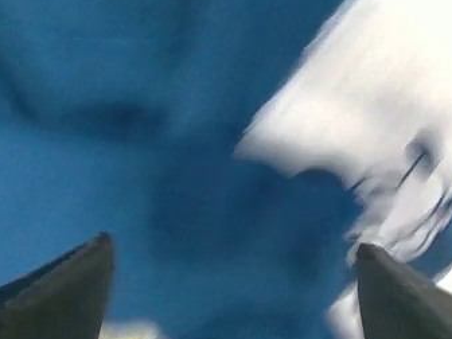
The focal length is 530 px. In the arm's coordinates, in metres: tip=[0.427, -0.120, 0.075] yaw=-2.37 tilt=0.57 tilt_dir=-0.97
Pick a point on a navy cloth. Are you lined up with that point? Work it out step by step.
Navy cloth: at (27, 100)
Going straight down, the gripper lands at: (224, 191)
Gap right in the image ≈ -0.069 m
Gap up in the image ≈ 0.035 m
Image right, in the arm's axes = (cos(yaw), sin(yaw)) = (cos(-2.37), sin(-2.37)) = (-0.717, -0.697)
Image up, in the arm's axes = (-sin(yaw), cos(yaw)) = (0.697, -0.717)
Move = gap right · image right + gap up · image up = -0.069 · (-0.717, -0.697) + 0.035 · (0.697, -0.717) = (0.074, 0.023) m
Target = tip + move = (0.427, -0.120) + (0.074, 0.023) = (0.501, -0.097) m
Length of the move = √(0.074² + 0.023²) = 0.077 m
Lined up (within 0.02 m)? 0.077 ≥ 0.02, so no
